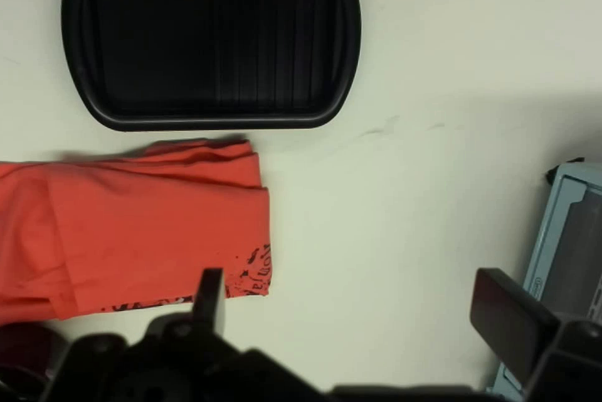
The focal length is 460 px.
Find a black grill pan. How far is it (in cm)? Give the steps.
Location: (210, 120)
Opposite edges: (67, 65), (357, 65)
Size in the image = 357 − 67 = 290 px
Physical size ≈ 25.7 cm
Depth = focal length × physical size / size in the image = 460 × 25.7 / 290 = 40.8 cm
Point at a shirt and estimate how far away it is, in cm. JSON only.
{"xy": [153, 232], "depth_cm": 46.1}
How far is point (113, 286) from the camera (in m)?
0.48
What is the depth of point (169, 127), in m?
0.42
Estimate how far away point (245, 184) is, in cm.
45.6
